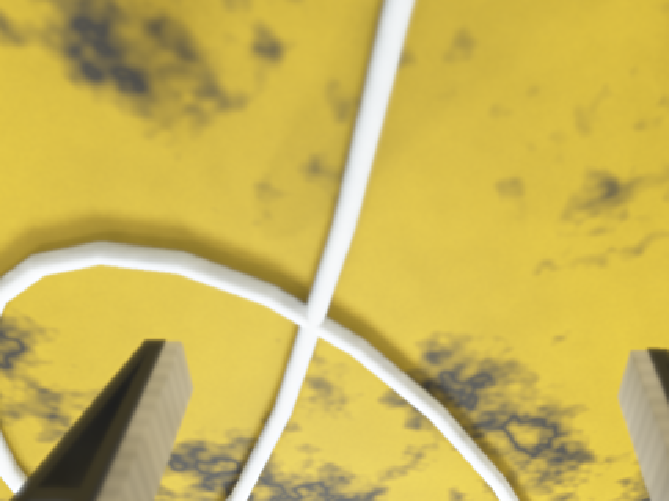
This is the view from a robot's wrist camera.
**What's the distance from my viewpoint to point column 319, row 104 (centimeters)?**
Along the camera's viewing axis, point column 319, row 104 is 9.5 centimeters out.

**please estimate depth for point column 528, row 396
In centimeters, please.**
Along the camera's viewing axis, point column 528, row 396 is 13.7 centimeters out.

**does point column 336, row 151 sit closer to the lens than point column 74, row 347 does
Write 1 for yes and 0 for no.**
1

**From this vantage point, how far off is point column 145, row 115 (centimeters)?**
Point column 145, row 115 lies at roughly 9.8 centimeters from the camera.

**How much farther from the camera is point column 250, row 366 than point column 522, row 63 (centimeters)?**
In this image, point column 250, row 366 is behind point column 522, row 63 by roughly 4.2 centimeters.

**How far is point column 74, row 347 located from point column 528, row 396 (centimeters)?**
The Euclidean distance from point column 74, row 347 to point column 528, row 396 measures 8.8 centimeters.

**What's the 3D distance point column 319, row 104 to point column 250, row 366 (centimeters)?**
In the real scene, point column 319, row 104 and point column 250, row 366 are separated by 5.8 centimeters, point to point.

